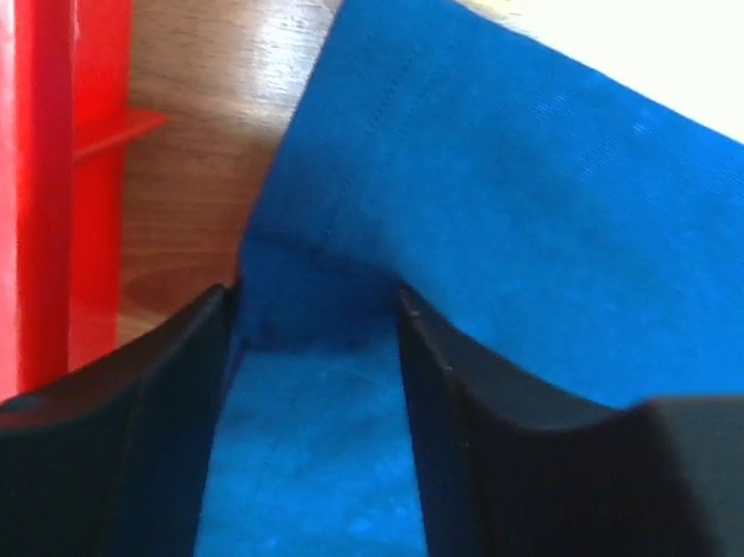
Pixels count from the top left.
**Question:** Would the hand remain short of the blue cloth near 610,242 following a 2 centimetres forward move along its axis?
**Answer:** No.

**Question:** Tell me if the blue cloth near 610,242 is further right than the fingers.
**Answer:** Yes.

